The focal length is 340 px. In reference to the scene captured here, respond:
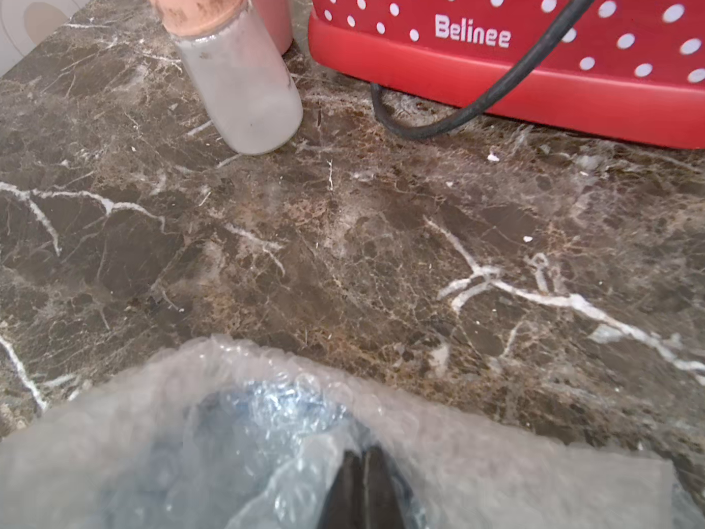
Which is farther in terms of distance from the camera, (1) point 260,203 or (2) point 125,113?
(2) point 125,113

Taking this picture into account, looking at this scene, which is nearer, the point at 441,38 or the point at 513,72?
the point at 513,72

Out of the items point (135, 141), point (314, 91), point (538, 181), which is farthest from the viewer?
point (135, 141)

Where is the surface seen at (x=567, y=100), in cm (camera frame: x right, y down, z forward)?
(11.6, -8.2, 18.3)

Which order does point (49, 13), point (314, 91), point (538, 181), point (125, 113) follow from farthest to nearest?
point (49, 13) → point (125, 113) → point (314, 91) → point (538, 181)

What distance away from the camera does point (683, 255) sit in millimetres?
160

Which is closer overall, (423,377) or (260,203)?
(423,377)

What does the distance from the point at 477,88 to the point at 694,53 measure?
94 mm

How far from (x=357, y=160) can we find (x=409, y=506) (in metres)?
0.188

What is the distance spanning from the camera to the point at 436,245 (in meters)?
0.192

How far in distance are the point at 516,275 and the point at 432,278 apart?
42mm

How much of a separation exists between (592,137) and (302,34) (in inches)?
10.03

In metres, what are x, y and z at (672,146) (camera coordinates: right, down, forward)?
(0.163, -0.056, 0.172)

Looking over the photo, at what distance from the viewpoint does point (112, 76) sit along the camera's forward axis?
0.360 m

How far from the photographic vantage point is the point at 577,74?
0.573 feet

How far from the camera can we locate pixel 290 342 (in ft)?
0.603

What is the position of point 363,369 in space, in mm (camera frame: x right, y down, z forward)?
(6, 49, 169)

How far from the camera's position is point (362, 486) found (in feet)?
0.252

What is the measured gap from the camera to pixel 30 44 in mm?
487

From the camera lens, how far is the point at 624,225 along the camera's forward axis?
0.173 m

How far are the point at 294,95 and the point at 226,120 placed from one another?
0.166 feet

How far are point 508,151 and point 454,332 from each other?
0.114 meters

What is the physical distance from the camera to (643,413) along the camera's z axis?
0.136 m
